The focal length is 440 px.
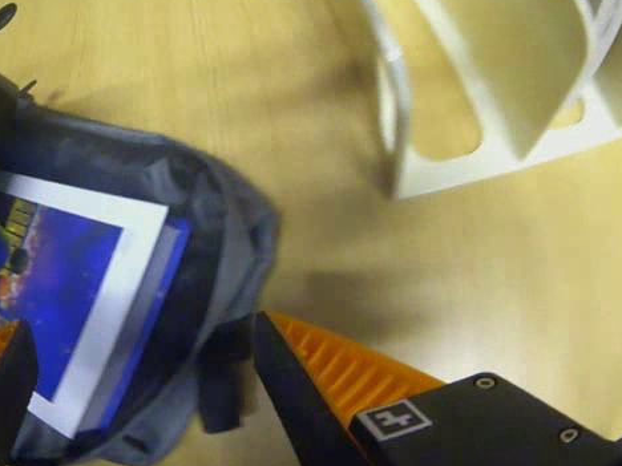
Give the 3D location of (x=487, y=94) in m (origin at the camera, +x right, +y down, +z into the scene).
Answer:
(0.125, -0.089, 0.254)

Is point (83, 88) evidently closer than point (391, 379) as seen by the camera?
No

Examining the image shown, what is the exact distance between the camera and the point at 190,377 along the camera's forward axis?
23.2 cm

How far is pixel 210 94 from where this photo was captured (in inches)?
10.94

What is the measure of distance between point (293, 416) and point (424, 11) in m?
0.289

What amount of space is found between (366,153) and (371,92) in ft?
0.149

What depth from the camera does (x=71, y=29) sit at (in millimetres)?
320

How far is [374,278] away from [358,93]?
5.07 inches

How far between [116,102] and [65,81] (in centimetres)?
7.3

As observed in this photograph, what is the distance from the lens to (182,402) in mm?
234

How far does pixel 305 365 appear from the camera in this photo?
12.1cm

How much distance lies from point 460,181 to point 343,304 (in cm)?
10.7

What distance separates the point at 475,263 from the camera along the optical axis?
0.243 metres

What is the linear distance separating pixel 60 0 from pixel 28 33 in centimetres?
5.8

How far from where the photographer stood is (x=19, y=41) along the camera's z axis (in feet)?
1.093

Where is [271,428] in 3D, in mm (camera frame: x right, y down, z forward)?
(-10, 135, 238)

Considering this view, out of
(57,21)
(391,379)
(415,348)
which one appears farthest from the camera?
(57,21)

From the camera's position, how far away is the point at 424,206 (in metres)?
0.255

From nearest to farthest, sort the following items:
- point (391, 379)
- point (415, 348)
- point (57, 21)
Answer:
point (391, 379) < point (415, 348) < point (57, 21)

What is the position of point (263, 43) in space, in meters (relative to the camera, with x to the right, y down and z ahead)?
(-0.026, -0.152, 0.279)

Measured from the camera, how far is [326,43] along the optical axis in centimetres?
27.2

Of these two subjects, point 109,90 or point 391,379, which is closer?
point 391,379
